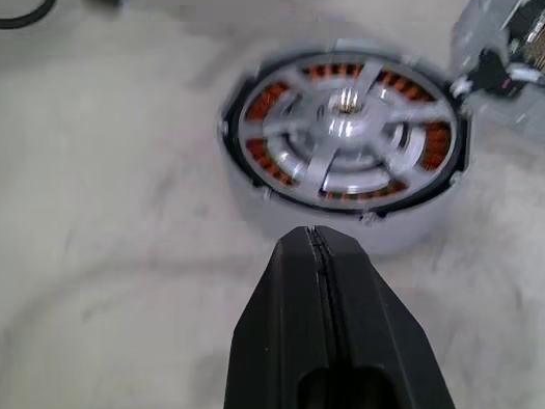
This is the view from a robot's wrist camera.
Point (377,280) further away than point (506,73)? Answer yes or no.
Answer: No
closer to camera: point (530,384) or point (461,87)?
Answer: point (530,384)
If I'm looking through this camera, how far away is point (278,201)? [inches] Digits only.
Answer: 5.6
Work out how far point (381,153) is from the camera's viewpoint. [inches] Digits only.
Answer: 5.9
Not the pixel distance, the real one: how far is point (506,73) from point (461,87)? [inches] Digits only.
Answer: 0.7
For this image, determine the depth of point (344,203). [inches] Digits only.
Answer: 5.6
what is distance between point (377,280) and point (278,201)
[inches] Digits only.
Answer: 2.9
